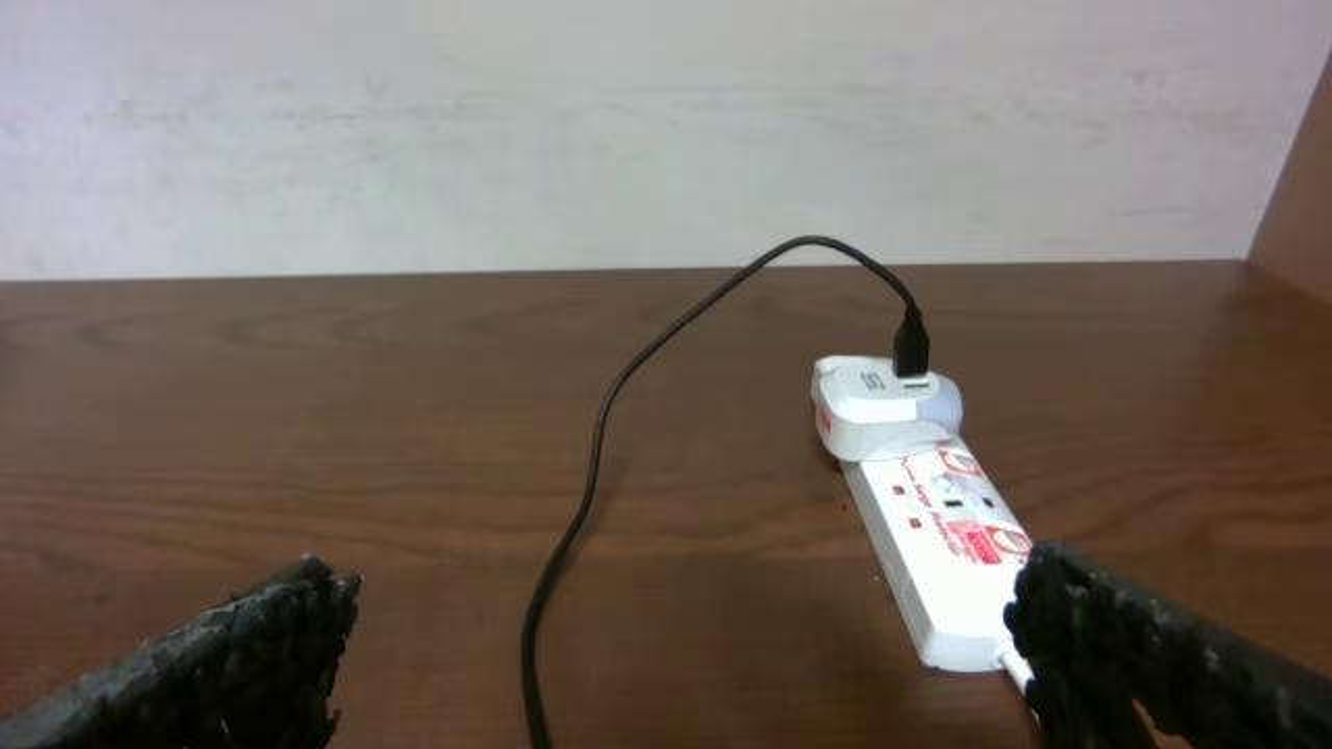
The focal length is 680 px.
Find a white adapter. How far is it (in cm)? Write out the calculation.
Location: (950, 539)
Edges: (867, 359), (1004, 665)
Size in the image = sqrt((1004 - 867)^2 + (665 - 359)^2) = 335 px
Physical size ≈ 15.4 cm
Distance = focal length * physical size / size in the image = 680 * 15.4 / 335 = 31.3 cm
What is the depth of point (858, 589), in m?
0.308
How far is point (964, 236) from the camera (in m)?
0.614
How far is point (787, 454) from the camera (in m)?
0.392
